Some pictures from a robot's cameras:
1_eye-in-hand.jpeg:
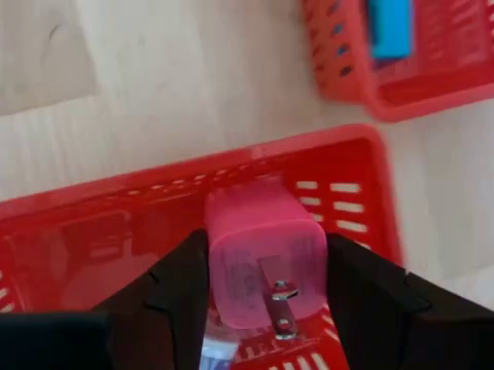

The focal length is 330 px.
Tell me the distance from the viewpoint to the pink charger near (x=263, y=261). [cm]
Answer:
9.0 cm.
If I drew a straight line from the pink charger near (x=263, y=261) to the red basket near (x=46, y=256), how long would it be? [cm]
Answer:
It comes to 9.9 cm.
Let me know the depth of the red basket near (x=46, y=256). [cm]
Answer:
I'd say 13.4 cm.
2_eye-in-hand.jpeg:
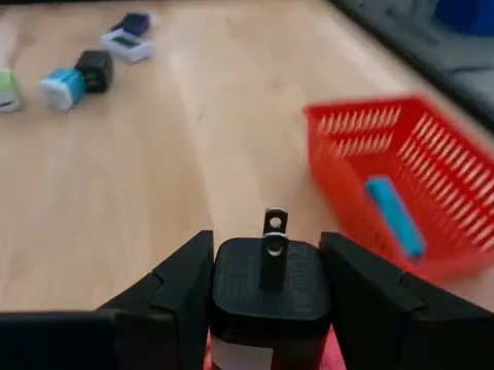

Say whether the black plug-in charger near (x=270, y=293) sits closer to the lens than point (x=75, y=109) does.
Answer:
yes
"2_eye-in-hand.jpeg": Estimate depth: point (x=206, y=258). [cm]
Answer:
It's 8.3 cm away.
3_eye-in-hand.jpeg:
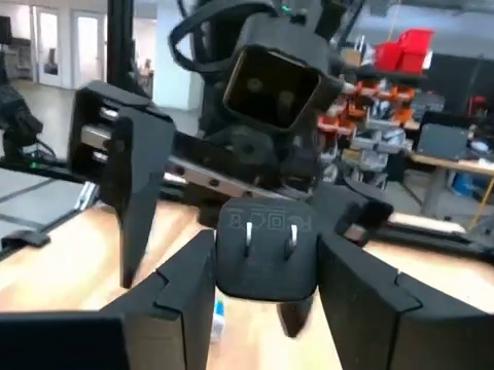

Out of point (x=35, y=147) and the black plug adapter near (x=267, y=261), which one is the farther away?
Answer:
That's point (x=35, y=147).
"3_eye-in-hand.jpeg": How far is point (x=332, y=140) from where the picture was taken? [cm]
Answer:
219.7 cm, roughly.
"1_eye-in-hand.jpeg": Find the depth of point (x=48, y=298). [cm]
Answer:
13.6 cm from the camera.
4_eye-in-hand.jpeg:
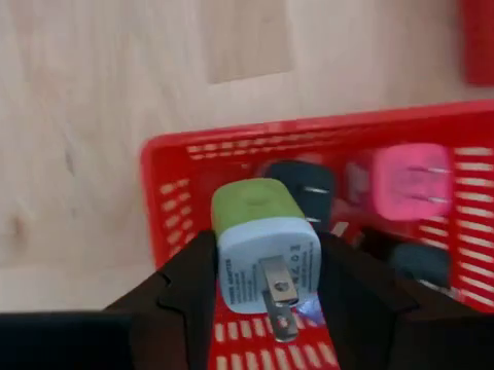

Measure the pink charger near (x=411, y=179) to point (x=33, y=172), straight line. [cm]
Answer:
Straight line: 18.5 cm.
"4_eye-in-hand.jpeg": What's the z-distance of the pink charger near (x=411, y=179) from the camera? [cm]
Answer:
Maybe 14.9 cm.
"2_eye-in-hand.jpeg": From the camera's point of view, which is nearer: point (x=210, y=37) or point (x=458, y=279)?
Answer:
I'd say point (x=458, y=279).
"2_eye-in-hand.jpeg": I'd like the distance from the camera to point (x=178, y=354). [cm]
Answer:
Somewhere near 6.1 cm.
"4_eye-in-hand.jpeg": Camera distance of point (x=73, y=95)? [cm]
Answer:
Maybe 16.7 cm.
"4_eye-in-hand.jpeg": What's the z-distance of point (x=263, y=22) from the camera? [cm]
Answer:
It's roughly 17.5 cm from the lens.
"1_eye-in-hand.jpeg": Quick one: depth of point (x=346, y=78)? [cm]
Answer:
11.8 cm.
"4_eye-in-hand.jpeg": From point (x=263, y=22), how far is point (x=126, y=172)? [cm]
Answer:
Approximately 10.7 cm.
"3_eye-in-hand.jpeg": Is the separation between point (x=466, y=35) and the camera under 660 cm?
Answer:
yes
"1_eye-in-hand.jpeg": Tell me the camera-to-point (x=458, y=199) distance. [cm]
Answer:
About 17.3 cm from the camera.
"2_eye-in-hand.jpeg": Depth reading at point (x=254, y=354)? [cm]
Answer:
8.1 cm from the camera.
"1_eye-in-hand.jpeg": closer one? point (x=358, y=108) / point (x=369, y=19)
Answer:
Closer: point (x=369, y=19)
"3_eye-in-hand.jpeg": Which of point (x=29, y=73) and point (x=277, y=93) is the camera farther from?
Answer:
Point (x=29, y=73), it's more distant.
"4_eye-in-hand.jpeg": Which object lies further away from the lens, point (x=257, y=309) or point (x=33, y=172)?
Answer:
I think point (x=33, y=172).
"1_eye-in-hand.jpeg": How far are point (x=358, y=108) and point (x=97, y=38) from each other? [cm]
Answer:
~11.9 cm
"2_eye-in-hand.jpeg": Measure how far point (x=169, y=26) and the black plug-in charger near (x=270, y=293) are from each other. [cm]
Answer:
50.8 cm or so.
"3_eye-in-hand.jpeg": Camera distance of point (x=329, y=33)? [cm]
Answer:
It's 19.8 cm away.
